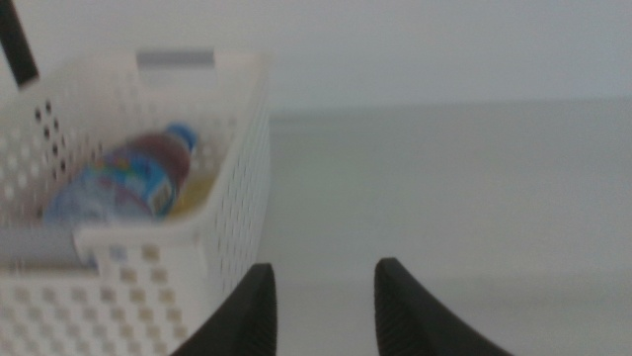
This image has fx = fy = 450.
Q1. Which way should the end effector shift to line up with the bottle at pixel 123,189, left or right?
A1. left

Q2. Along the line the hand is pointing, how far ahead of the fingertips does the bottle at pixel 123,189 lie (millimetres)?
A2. 201 mm more.

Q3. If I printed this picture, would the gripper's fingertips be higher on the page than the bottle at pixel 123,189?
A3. No.

